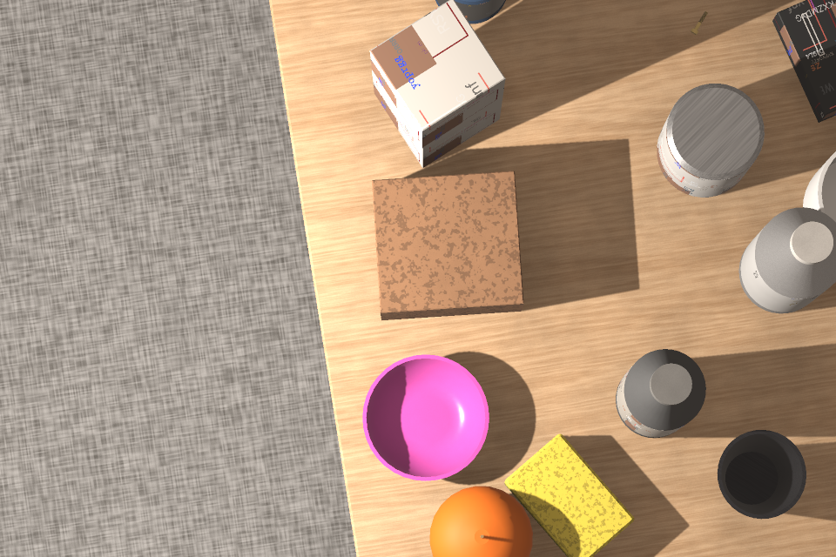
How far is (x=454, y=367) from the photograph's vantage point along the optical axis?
2.42 metres

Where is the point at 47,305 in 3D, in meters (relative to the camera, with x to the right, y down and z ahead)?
(-0.399, 0.029, 3.354)

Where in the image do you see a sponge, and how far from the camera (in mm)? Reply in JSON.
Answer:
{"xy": [569, 499], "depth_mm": 2400}

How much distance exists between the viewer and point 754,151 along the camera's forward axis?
92.43 inches

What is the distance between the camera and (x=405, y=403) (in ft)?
7.99

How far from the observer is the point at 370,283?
96.42 inches

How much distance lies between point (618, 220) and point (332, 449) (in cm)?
94.6

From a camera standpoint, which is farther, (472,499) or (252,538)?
(252,538)

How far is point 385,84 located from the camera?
7.617ft

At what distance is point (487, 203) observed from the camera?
239.0 centimetres

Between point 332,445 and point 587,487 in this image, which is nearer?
point 587,487

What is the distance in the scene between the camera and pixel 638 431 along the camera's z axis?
94.54 inches

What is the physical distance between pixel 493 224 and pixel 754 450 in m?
0.27

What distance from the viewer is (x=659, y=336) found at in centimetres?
244.4

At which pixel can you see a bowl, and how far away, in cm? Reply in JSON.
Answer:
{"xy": [425, 418], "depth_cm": 243.4}

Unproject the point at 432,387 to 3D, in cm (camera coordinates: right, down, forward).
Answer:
(1.1, 8.5, 243.6)

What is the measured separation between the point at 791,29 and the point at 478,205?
284mm

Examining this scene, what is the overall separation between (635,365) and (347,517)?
3.476 feet

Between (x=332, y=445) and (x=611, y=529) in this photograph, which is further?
(x=332, y=445)
